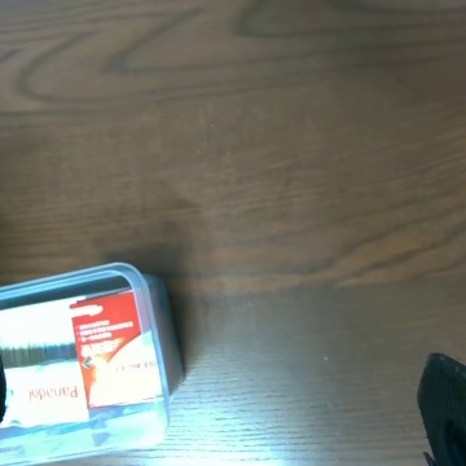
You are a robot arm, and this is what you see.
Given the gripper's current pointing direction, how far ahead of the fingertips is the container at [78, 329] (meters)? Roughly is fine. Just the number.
0.21

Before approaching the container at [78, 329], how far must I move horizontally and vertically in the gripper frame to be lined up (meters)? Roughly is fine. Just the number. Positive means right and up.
[-0.11, -0.15]

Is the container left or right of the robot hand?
left

